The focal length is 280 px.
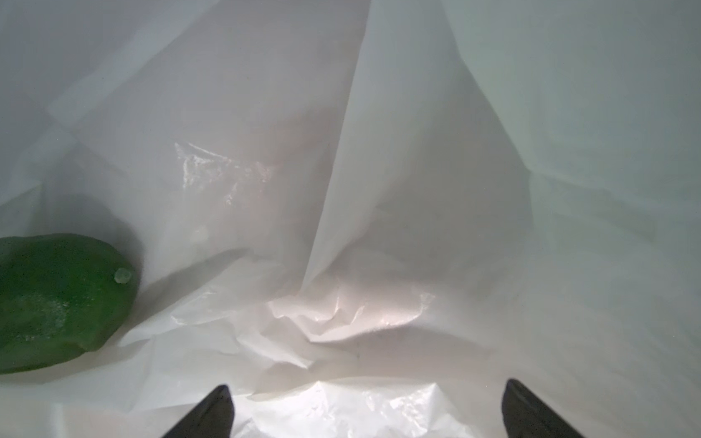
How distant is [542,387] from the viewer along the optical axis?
0.131m

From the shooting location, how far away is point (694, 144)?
11.1cm

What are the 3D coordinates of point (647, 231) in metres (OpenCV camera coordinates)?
(0.130, 0.005, 0.117)

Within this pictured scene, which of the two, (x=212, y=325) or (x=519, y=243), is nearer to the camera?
(x=519, y=243)

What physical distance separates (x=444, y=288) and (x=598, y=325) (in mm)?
71

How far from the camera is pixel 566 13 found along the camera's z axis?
11.9 centimetres

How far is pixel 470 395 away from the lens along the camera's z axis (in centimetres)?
14.0

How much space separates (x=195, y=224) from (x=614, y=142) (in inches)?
8.39

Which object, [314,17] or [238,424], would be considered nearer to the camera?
[314,17]

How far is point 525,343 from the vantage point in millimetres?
132

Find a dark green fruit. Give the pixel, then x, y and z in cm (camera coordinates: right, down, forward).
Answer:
(39,304), at (-15.1, 3.9, 14.3)

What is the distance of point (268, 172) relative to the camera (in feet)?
0.510

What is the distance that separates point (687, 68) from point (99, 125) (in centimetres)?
29.3

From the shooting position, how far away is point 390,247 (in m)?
0.143

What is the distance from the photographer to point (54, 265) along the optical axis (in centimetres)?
15.1

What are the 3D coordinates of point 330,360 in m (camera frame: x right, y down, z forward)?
(-0.011, 0.075, 0.156)

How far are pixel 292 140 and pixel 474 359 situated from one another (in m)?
0.141

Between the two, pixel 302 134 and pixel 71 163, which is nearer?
pixel 302 134
